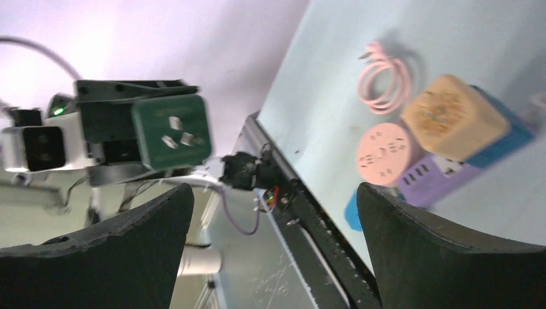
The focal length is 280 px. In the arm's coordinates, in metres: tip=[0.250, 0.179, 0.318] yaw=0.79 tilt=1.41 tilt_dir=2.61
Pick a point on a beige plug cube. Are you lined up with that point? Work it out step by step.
Beige plug cube: pixel (456, 123)
Where the gripper would land, going straight down: (507, 228)
Error right in the image: about 0.035 m (as if seen from straight overhead; perspective puts the point's pixel left of the landing spot)
Error up in the image: about 0.073 m
Image right, in the arm's axes = (cos(yaw), sin(yaw)) = (cos(0.79), sin(0.79)) = (0.704, 0.710)
Image up, in the arm's axes = (-sin(yaw), cos(yaw)) = (-0.710, 0.704)
Move = error right * image right + error up * image up = 0.035 * (0.704, 0.710) + 0.073 * (-0.710, 0.704) = (-0.027, 0.076) m
Goal = tip + move = (0.250, 0.179) + (-0.027, 0.076) = (0.223, 0.255) m
Length of the move = sqrt((-0.027)^2 + 0.076^2) = 0.081 m
Lined up (within 0.02 m)? 0.081 >= 0.02, so no
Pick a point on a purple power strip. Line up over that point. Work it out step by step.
Purple power strip: pixel (436, 176)
Where the gripper would land, going straight down: (507, 228)
Error right in the image: about -0.048 m
Error up in the image: about 0.070 m
Image right, in the arm's axes = (cos(yaw), sin(yaw)) = (cos(0.79), sin(0.79)) = (0.704, 0.710)
Image up, in the arm's axes = (-sin(yaw), cos(yaw)) = (-0.710, 0.704)
Move = error right * image right + error up * image up = -0.048 * (0.704, 0.710) + 0.070 * (-0.710, 0.704) = (-0.083, 0.015) m
Goal = tip + move = (0.250, 0.179) + (-0.083, 0.015) = (0.167, 0.194) m
Length of the move = sqrt((-0.083)^2 + 0.015^2) = 0.084 m
Lined up before the move (within 0.02 m)? 0.084 >= 0.02, so no
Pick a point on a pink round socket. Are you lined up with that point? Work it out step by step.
Pink round socket: pixel (387, 148)
Where the gripper would land, going straight down: (507, 228)
Error right in the image: about -0.111 m
Error up in the image: about 0.133 m
Image right, in the arm's axes = (cos(yaw), sin(yaw)) = (cos(0.79), sin(0.79)) = (0.704, 0.710)
Image up, in the arm's axes = (-sin(yaw), cos(yaw)) = (-0.710, 0.704)
Move = error right * image right + error up * image up = -0.111 * (0.704, 0.710) + 0.133 * (-0.710, 0.704) = (-0.173, 0.015) m
Goal = tip + move = (0.250, 0.179) + (-0.173, 0.015) = (0.077, 0.194) m
Length of the move = sqrt((-0.173)^2 + 0.015^2) = 0.174 m
Lined up (within 0.02 m)? 0.174 >= 0.02, so no
